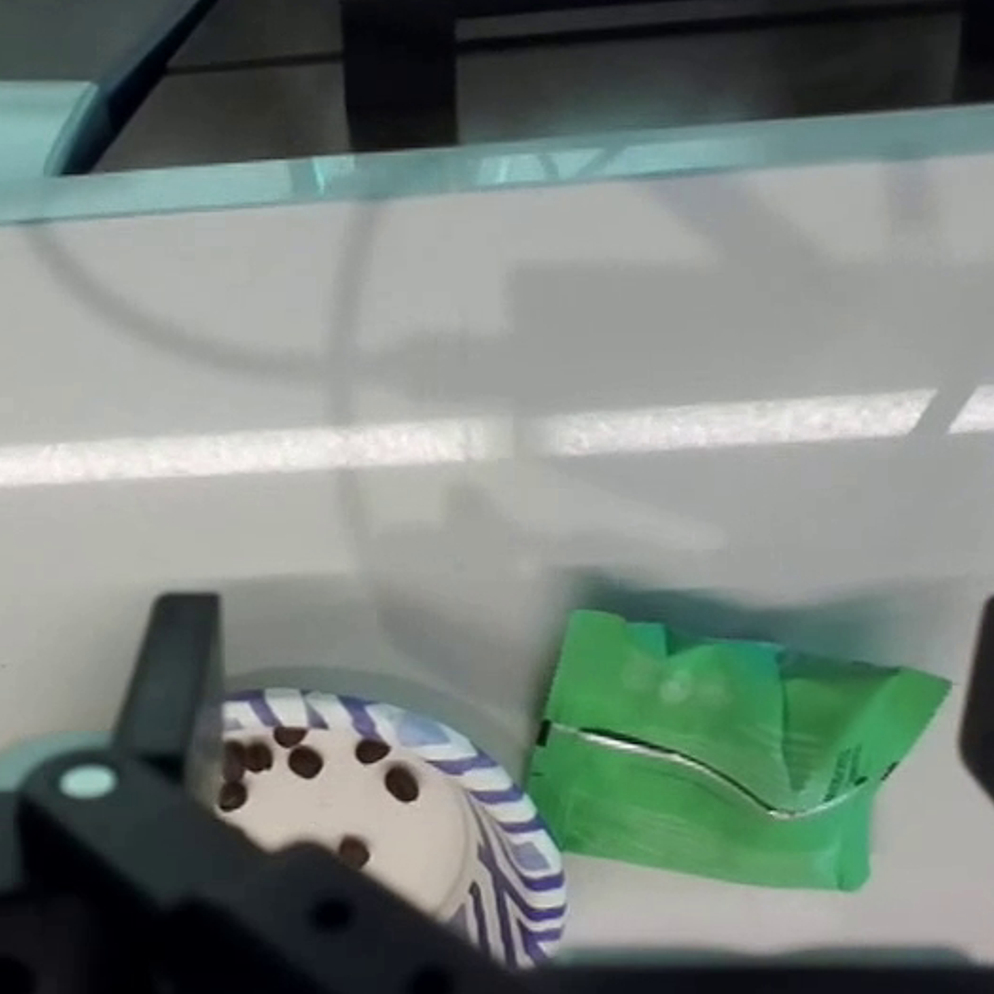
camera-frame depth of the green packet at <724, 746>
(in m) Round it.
~0.37 m

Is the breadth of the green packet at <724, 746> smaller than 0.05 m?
No

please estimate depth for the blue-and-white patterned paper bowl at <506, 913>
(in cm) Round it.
~39 cm

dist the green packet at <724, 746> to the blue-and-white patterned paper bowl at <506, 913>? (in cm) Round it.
~8 cm

